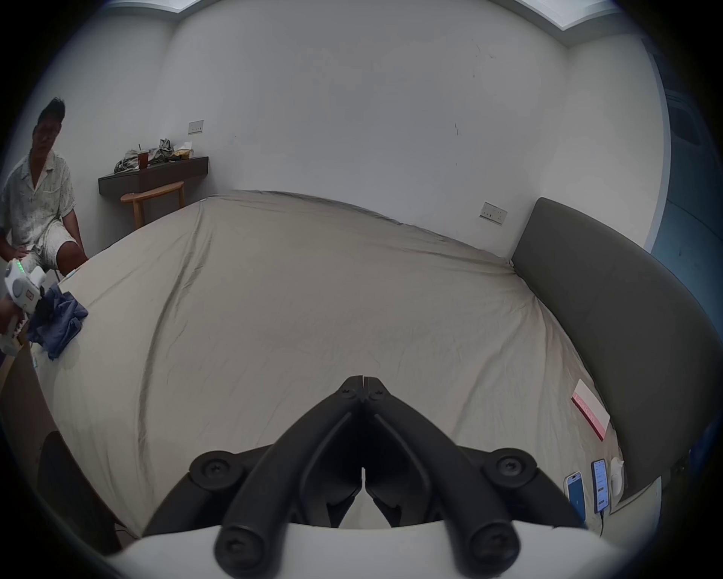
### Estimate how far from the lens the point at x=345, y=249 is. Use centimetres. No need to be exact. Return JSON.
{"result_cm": 77}

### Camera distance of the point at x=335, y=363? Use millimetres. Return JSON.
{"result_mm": 380}

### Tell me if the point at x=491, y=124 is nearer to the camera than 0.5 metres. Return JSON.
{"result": false}

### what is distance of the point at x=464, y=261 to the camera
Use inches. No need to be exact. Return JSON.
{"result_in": 38}

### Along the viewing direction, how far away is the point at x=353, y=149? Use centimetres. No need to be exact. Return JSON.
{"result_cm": 106}

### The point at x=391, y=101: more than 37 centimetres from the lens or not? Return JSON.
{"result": true}

